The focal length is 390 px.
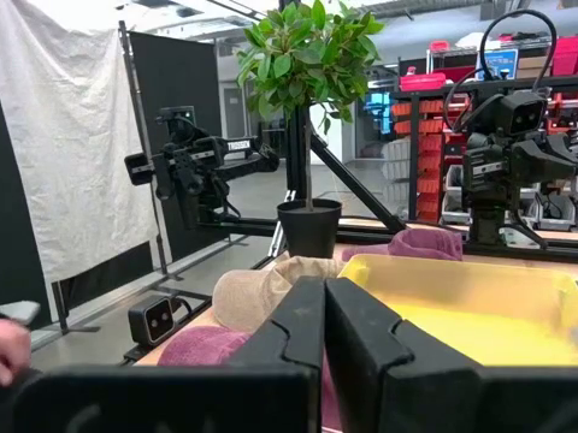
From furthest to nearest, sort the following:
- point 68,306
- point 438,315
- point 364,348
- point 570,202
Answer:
point 68,306
point 570,202
point 438,315
point 364,348

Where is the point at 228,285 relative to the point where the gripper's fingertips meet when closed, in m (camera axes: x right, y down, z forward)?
(-0.091, 0.074, 0.415)

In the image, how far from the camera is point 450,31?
4095 millimetres

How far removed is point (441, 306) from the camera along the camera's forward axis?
1.668 feet

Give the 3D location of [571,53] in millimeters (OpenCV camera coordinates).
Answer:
(1282, -741, 1768)

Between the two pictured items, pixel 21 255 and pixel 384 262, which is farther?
pixel 21 255

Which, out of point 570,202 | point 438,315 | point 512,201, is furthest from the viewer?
point 570,202

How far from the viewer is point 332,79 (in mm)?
576

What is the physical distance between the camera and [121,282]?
2.513 metres

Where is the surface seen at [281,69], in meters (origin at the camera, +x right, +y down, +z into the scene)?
(-0.011, -0.204, 0.538)

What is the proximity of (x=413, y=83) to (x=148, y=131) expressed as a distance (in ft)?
5.684

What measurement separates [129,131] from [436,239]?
230.8 centimetres

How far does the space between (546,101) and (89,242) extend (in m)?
2.309

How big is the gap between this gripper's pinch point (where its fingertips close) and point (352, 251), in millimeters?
556

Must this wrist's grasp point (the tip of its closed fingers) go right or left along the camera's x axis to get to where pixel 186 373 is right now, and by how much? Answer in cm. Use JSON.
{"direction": "left", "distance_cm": 1.8}

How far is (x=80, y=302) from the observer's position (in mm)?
2255

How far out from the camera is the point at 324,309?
81 millimetres

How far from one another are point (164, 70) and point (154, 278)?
4.736ft

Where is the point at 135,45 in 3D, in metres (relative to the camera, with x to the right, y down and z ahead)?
(-0.958, -1.071, 2.400)

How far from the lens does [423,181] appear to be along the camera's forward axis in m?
2.529

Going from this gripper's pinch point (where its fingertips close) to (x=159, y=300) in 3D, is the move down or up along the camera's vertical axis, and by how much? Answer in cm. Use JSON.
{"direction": "down", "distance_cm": 8.2}

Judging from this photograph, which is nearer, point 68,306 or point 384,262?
point 384,262

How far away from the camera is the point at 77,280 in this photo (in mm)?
2227

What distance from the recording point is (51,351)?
6.351 ft

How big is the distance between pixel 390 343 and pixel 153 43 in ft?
9.392

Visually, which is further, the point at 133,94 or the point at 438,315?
the point at 133,94

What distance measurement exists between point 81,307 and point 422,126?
2345mm
